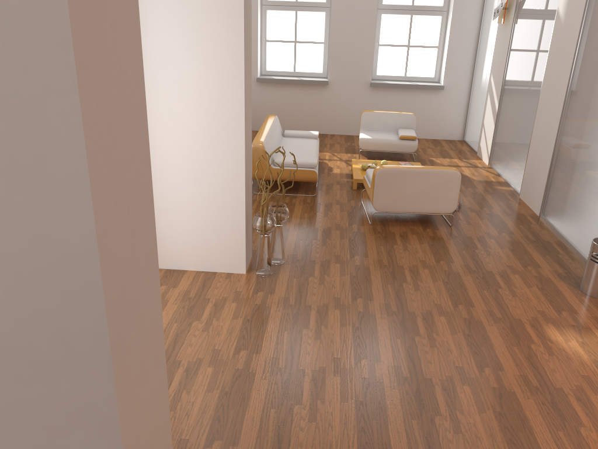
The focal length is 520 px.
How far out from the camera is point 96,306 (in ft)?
5.36

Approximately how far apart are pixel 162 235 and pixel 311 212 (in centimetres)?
204

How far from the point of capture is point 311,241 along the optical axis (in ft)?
17.0

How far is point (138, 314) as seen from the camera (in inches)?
76.2

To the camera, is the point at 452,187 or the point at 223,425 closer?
the point at 223,425

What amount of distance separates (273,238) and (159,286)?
8.16ft

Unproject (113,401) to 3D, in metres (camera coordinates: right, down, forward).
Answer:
(-0.64, 0.60, 1.77)

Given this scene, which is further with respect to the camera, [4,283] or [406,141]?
[406,141]

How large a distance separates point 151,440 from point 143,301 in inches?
25.3

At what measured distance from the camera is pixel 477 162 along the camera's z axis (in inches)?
327

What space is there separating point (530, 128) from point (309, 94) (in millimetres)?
4371

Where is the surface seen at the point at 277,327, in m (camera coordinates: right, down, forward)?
(-0.15, 0.74, 3.74)

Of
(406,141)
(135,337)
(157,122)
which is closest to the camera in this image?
(135,337)

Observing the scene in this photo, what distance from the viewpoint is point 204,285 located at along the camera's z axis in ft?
14.1

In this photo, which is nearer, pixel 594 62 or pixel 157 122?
pixel 157 122

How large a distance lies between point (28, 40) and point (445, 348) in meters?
3.11

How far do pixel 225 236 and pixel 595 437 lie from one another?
2930mm

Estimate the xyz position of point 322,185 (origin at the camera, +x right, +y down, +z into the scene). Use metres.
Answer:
(0.32, -0.52, 6.92)

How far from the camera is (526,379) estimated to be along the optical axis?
3282mm

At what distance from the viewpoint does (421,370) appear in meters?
3.33

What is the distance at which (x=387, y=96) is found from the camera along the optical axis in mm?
9638

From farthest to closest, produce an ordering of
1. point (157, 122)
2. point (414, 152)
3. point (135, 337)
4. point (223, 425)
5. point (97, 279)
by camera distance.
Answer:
point (414, 152)
point (157, 122)
point (223, 425)
point (135, 337)
point (97, 279)

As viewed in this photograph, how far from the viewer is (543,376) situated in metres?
3.32
